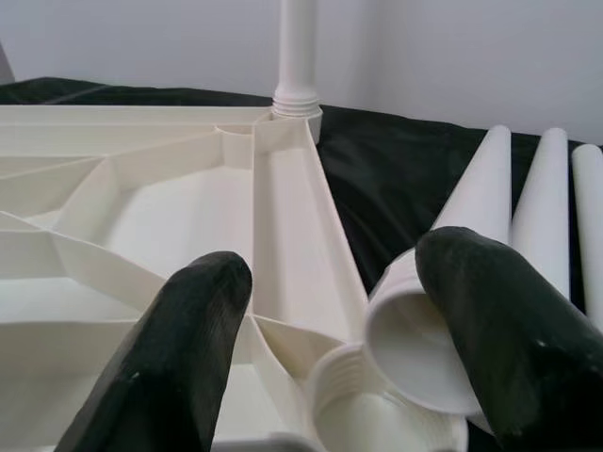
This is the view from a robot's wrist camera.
Which is farther out, pixel <109, 210> or pixel <195, 172>?
Pixel <195, 172>.

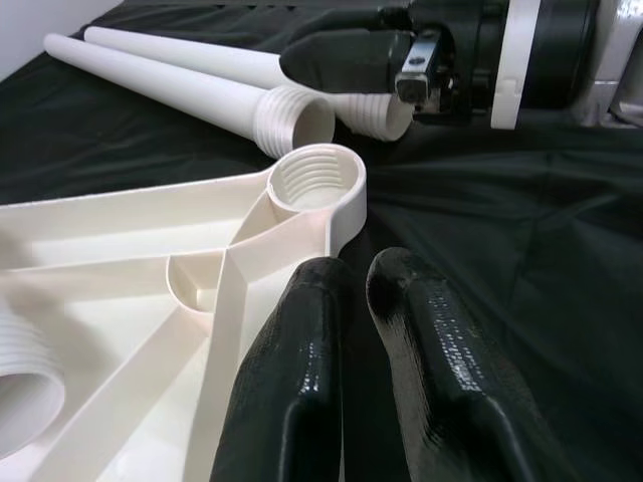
Which is farther out, pixel <112, 315> or pixel <608, 54>?
Pixel <112, 315>.

